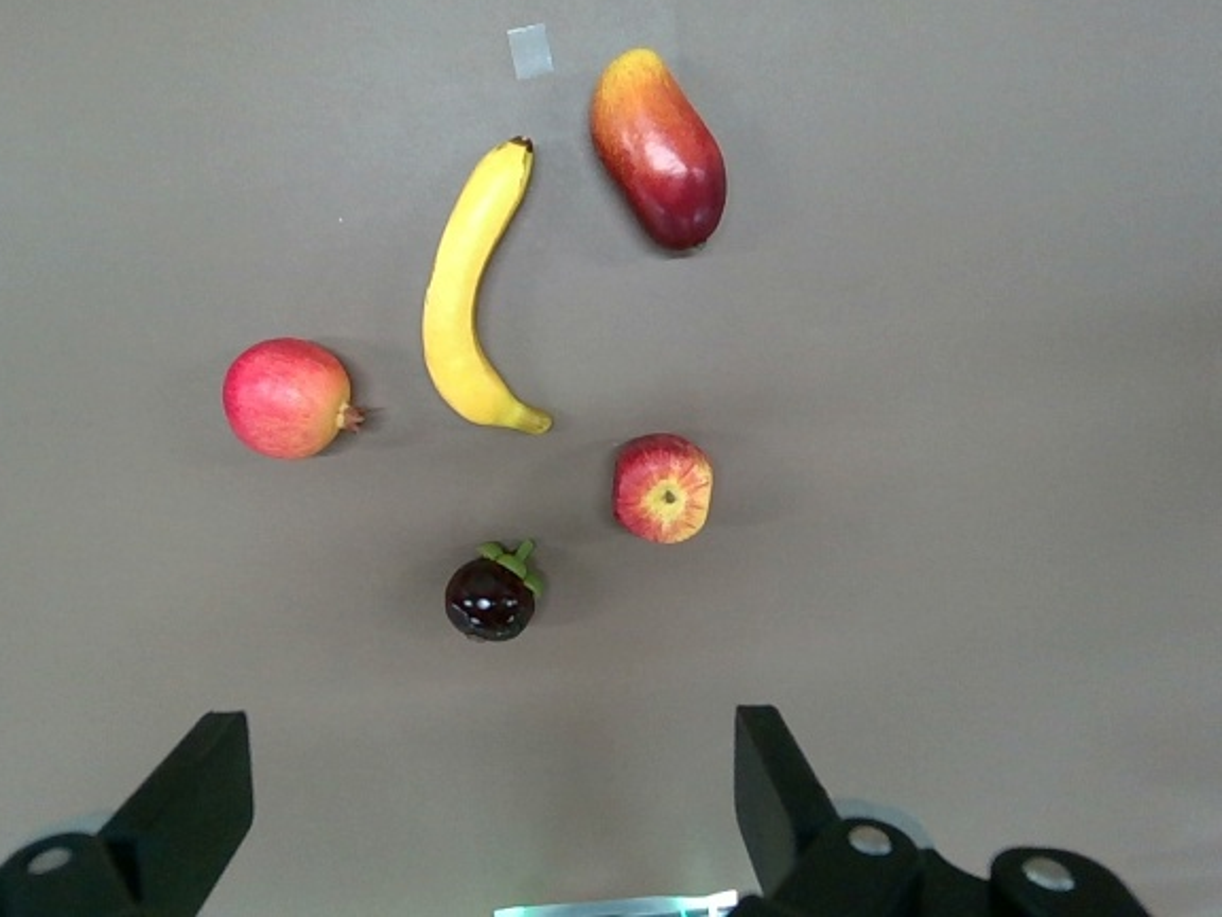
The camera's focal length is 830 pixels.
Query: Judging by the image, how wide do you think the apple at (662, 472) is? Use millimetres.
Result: 61 mm
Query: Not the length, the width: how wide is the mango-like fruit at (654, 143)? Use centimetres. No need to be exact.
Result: 6 cm
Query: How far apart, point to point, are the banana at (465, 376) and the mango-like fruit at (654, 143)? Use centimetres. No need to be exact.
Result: 18 cm
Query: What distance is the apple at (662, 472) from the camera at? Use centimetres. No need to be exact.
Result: 52 cm
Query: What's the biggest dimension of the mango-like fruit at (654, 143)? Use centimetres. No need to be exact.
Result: 11 cm
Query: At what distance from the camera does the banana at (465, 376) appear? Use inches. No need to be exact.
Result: 21 in
